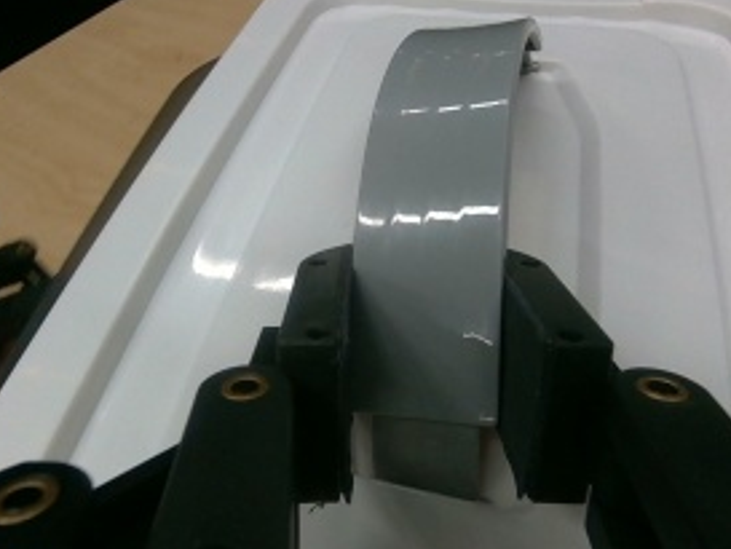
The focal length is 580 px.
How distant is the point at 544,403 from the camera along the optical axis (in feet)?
0.256

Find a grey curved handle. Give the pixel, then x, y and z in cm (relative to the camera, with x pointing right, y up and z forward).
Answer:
(437, 202), at (1.3, 1.3, 10.6)

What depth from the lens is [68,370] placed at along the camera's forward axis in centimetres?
14.7

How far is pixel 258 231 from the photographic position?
0.610ft

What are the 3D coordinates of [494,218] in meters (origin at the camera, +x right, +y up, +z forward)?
(0.022, 0.010, 0.100)

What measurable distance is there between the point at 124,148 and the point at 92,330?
0.949ft

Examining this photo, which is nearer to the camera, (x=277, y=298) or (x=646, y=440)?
(x=646, y=440)

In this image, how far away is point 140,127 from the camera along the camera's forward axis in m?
0.427

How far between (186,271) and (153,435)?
0.186ft

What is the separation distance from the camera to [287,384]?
73 millimetres

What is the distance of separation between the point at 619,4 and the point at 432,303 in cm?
21.4

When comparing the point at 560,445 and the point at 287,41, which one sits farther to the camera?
the point at 287,41

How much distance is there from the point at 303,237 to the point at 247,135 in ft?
0.187

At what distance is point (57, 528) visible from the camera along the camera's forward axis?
0.176 feet

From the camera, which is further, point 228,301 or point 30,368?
point 228,301

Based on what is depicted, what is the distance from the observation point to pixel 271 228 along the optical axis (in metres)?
0.187

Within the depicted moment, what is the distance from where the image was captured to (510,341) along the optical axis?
0.091 meters

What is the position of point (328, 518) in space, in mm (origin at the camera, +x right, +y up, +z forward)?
(-8, -52, 124)
